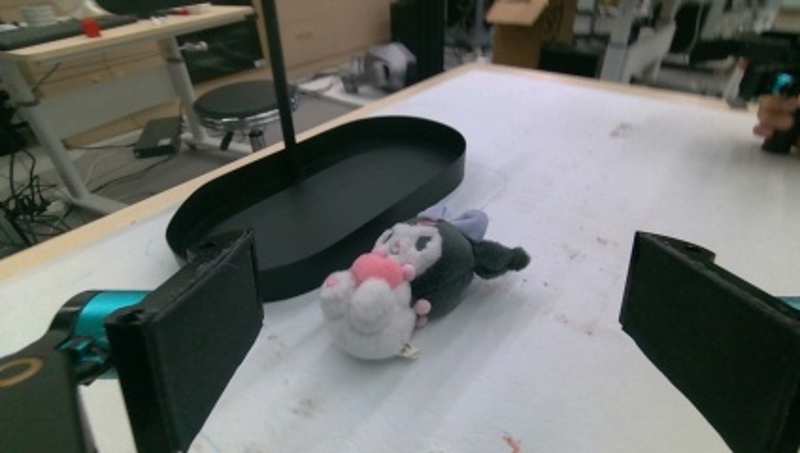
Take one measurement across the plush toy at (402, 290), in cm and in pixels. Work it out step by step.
Physical span ≈ 12.3 cm
Edges: (337, 345), (487, 221)
Apparent span = √((487 − 337)² + (345 − 221)²) = 195 px
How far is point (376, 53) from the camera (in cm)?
243.9
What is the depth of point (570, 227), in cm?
33.9
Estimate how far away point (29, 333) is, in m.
0.27
